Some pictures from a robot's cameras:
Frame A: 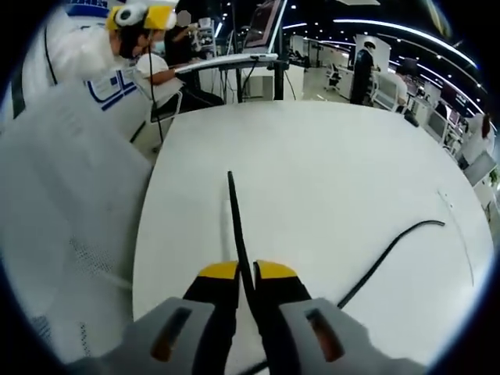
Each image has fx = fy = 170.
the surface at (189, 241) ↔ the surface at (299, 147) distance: 0.22 m.
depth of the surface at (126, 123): 1.76 m.
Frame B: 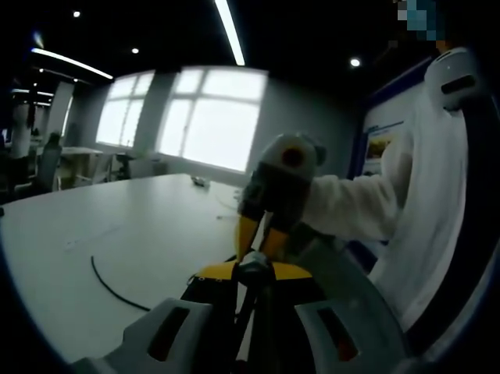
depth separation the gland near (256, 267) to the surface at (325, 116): 2.16 m.
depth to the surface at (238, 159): 2.52 m.
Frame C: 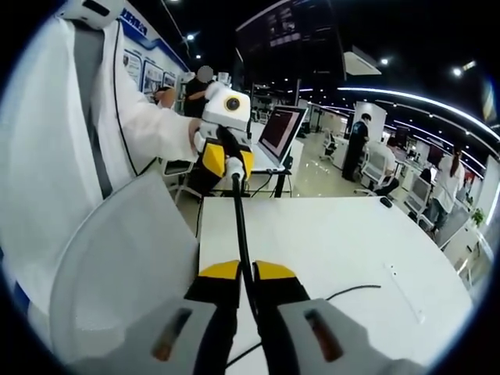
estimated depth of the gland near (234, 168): 0.18 m.
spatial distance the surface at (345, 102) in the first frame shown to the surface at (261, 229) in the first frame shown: 3.87 m.
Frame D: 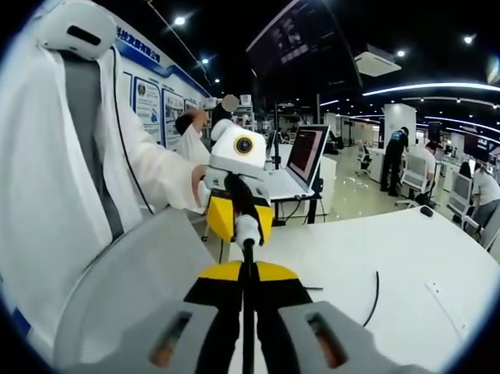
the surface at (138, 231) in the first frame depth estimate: 0.16 m.
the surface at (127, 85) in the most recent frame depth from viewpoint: 1.33 m.
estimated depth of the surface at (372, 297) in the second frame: 0.15 m.
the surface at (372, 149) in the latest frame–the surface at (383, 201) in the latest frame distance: 1.64 m.
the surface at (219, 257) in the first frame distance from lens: 0.15 m.
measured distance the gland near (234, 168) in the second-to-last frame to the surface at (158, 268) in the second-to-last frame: 0.25 m.
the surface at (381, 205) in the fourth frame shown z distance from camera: 2.26 m.
